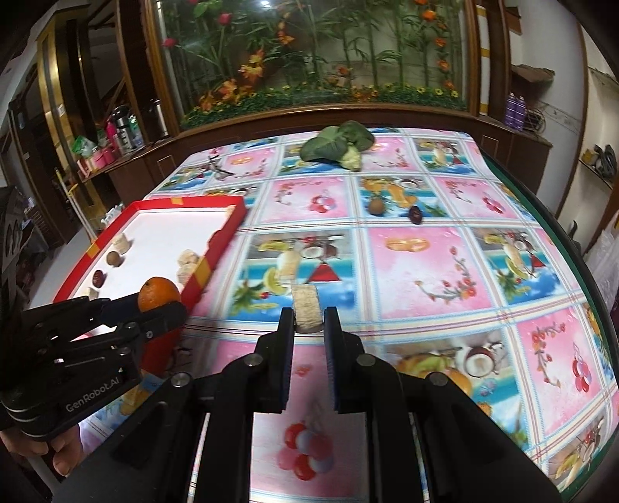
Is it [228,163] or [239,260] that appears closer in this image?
[239,260]

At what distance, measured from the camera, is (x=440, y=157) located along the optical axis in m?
0.400

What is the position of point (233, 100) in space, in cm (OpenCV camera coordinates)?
(-38.7, -81.9, 102.2)

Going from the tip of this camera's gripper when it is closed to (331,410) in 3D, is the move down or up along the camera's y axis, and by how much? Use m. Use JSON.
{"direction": "down", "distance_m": 0.070}

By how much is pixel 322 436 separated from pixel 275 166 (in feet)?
1.434

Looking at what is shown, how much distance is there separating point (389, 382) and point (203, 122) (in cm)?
144.2

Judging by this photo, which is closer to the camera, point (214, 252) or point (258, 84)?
point (214, 252)

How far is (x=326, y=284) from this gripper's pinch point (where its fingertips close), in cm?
9.3

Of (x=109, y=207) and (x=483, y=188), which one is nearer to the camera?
(x=483, y=188)

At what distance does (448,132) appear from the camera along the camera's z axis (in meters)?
0.432

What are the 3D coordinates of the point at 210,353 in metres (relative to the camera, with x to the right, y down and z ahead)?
(-0.082, 0.084, 0.180)

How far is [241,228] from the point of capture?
0.993ft

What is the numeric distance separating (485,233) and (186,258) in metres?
0.365

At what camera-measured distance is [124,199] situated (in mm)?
1258

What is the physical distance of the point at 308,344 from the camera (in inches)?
7.06

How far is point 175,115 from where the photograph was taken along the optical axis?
1.052 metres

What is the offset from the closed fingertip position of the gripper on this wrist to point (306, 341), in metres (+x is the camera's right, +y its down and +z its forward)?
(-0.001, 0.032, 0.052)

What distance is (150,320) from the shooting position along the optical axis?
0.118m

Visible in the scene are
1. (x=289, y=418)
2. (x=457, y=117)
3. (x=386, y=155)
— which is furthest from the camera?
(x=457, y=117)

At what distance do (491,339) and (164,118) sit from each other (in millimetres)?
1615

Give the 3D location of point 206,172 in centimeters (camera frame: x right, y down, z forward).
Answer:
(-22.4, -18.3, 47.4)

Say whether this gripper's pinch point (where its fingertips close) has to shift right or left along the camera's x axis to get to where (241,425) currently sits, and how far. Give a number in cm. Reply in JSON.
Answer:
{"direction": "left", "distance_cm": 1.7}

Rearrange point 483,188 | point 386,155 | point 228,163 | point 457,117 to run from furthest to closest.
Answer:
point 457,117 → point 228,163 → point 386,155 → point 483,188

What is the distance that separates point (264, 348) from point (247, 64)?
1.301m

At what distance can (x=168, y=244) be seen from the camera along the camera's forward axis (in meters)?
0.288

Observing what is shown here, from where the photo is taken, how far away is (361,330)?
18.3 centimetres

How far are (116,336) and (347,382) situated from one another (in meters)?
0.113
